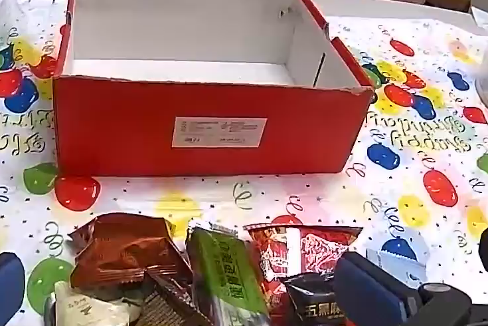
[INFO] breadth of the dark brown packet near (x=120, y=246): 66 mm
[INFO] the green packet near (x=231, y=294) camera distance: 335 mm
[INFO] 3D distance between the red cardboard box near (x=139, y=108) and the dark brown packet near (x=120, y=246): 124 mm
